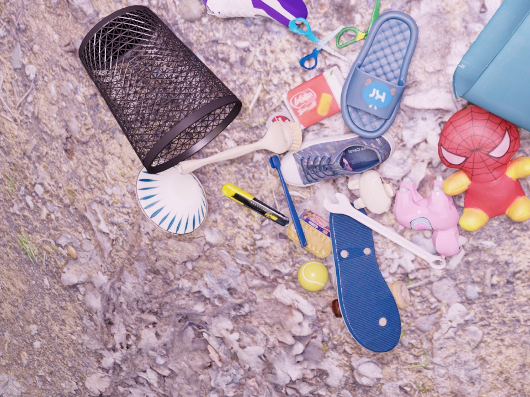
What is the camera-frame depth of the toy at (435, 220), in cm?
93.3
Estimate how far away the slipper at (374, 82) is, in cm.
84.8
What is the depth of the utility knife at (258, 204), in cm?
108.2
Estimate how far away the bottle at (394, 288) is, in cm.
105.9
